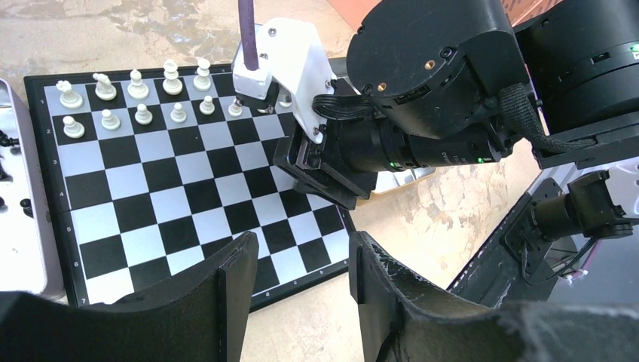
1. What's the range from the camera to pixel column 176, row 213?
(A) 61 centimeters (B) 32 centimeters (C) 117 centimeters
B
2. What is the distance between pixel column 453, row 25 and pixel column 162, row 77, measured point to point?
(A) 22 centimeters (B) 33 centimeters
B
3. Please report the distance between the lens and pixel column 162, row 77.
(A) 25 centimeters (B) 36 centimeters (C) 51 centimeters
B
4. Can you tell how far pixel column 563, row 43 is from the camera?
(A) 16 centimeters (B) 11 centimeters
A
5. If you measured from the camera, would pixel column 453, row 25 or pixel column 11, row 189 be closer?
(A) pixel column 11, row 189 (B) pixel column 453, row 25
B
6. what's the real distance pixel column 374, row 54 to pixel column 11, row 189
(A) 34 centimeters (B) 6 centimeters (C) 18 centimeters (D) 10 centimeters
A
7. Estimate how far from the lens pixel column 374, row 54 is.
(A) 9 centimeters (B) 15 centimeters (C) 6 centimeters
B
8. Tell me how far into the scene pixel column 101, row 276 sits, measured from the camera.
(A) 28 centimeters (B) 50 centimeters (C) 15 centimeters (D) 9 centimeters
A
